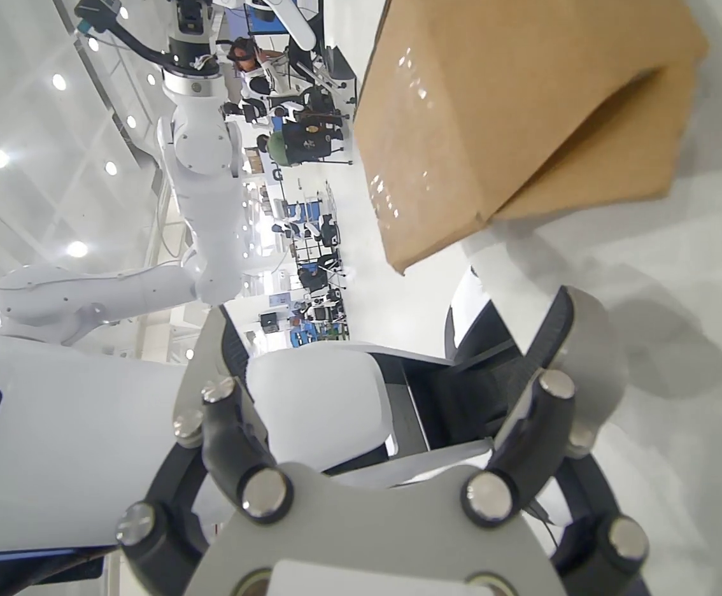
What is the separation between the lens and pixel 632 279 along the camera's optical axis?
3.90 inches

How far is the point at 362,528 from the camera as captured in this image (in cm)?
5.5

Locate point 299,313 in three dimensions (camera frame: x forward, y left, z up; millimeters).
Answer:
(5049, 940, -228)

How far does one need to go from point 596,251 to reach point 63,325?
2.218 feet

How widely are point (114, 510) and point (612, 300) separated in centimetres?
47.4

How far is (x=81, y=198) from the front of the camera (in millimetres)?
3949

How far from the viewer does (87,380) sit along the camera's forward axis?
36.4cm

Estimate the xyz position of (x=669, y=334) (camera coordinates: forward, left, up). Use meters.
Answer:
(0.091, -0.100, -0.012)

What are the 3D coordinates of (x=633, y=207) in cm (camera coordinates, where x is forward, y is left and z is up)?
(9.4, -9.2, 3.0)

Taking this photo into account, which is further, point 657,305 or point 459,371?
point 459,371

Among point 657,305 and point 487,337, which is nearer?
point 657,305

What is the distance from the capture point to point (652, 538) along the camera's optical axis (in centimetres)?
10.6

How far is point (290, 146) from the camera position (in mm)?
3763

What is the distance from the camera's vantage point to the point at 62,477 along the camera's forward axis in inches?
11.80

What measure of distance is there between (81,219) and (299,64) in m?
3.577

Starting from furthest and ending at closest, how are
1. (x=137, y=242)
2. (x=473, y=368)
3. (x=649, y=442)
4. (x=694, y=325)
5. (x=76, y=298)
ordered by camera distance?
(x=137, y=242) → (x=473, y=368) → (x=76, y=298) → (x=649, y=442) → (x=694, y=325)

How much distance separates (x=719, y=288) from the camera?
75 mm

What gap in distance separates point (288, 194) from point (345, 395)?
15.552 feet

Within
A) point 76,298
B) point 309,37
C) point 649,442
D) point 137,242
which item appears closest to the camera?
point 649,442

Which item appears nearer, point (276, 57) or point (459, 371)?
point (459, 371)

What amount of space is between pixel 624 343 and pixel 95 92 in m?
6.247

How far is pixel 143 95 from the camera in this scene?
4.685m

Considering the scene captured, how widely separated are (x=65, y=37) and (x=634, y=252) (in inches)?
242.27
